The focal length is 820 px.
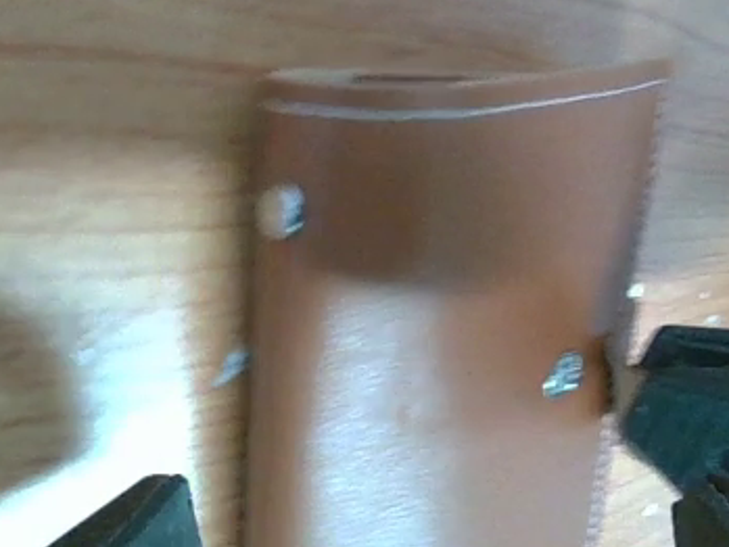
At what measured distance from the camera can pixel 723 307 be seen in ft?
0.716

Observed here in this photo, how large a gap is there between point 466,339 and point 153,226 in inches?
1.75

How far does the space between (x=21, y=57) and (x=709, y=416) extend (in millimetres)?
107

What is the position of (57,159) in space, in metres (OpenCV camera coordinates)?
(-0.033, -0.012, 0.090)

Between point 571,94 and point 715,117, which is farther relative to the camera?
point 715,117

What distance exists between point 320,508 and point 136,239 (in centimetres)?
4.4

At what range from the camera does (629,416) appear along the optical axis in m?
0.135

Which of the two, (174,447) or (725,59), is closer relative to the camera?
(174,447)

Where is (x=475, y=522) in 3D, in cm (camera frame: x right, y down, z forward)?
(1.8, 3.9, 13.1)

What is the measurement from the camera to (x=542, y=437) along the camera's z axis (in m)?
0.135

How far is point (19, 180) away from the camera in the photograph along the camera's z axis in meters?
0.088

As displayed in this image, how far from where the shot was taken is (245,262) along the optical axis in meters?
0.110

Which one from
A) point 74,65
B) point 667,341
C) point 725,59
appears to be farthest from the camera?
point 725,59

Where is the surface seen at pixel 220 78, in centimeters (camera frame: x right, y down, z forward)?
(-1.7, -2.4, 9.9)

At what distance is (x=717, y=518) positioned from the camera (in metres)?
0.087

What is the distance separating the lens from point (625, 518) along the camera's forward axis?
21.9cm

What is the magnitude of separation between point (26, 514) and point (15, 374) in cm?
1.9

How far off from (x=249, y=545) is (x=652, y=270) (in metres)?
0.112

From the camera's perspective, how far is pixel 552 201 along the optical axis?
0.115m

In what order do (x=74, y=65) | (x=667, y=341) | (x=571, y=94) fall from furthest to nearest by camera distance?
(x=667, y=341)
(x=571, y=94)
(x=74, y=65)

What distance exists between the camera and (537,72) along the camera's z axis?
13.6 cm

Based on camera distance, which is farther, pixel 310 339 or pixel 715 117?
pixel 715 117

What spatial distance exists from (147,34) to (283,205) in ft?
0.080
